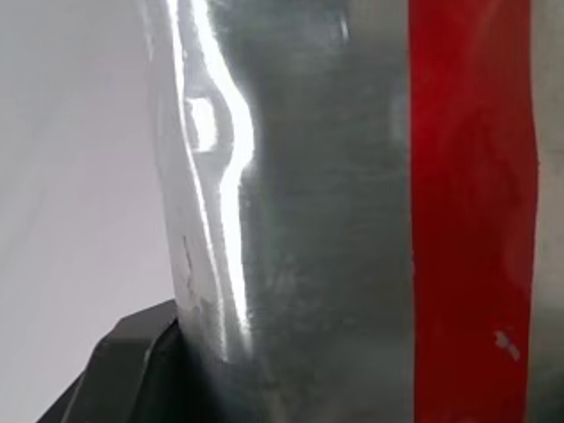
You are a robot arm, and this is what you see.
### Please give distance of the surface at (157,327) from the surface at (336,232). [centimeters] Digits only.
2.9

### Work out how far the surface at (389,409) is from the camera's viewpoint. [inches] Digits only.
2.6

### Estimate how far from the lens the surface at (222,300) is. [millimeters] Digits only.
68

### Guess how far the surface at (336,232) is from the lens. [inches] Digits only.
2.4

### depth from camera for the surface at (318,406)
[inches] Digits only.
2.6

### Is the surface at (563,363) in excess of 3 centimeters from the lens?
Yes

